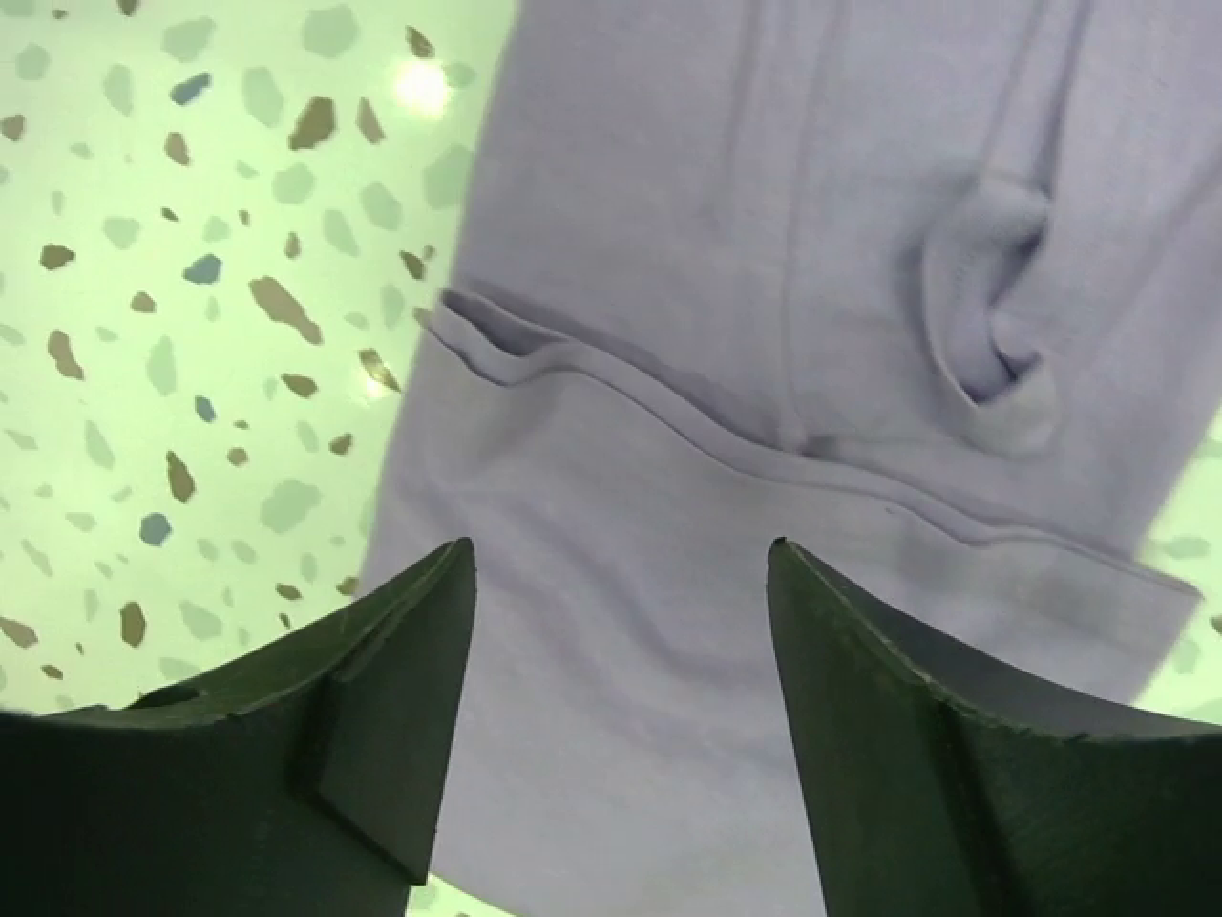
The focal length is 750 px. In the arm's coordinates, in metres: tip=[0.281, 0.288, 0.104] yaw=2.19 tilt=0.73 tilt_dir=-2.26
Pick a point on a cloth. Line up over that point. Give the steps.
Cloth: pixel (846, 277)
Spot straight below the gripper: (688, 476)
Gap right in the picture ~ 0.046 m
Gap up in the picture ~ 0.059 m
Picture right, in the arm's axes = (cos(yaw), sin(yaw)) = (cos(2.19), sin(2.19)) = (-0.580, 0.814)
Picture up, in the arm's axes = (-sin(yaw), cos(yaw)) = (-0.814, -0.580)
Move = gap right * picture right + gap up * picture up = 0.046 * (-0.580, 0.814) + 0.059 * (-0.814, -0.580) = (-0.075, 0.003) m
Goal = tip + move = (0.281, 0.288) + (-0.075, 0.003) = (0.206, 0.291) m
Length of the move = sqrt((-0.075)**2 + 0.003**2) = 0.075 m
Lined up already (within 0.02 m)? 0.075 >= 0.02, so no
